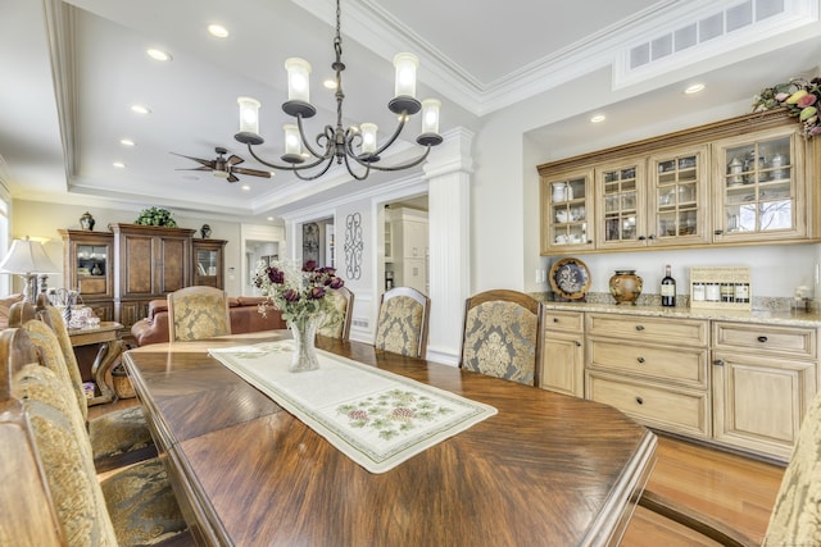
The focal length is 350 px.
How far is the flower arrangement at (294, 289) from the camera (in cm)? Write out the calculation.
Endpoints: (253, 280), (344, 288)
Real size ≈ 39.7 cm
Apparent size = √((344 − 253)² + (288 − 280)²) = 91 px
Distance = focal length × real size ÷ apparent size = 350 × 39.7 ÷ 91 = 152.7 cm
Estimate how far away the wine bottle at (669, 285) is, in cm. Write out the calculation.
Endpoints: (668, 264), (668, 307)
Real size ≈ 33.4 cm
Apparent size = 307 − 264 = 43 px
Distance = focal length × real size ÷ apparent size = 350 × 33.4 ÷ 43 = 271.9 cm
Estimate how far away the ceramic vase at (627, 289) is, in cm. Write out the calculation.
Endpoints: (626, 269), (626, 304)
Real size ≈ 28.6 cm
Apparent size = 304 − 269 = 35 px
Distance = focal length × real size ÷ apparent size = 350 × 28.6 ÷ 35 = 286.0 cm
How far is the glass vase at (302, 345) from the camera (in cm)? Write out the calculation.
Endpoints: (303, 318), (304, 372)
Real size ≈ 23.9 cm
Apparent size = √((304 − 303)² + (372 − 318)²) = 54 px
Distance = focal length × real size ÷ apparent size = 350 × 23.9 ÷ 54 = 154.9 cm
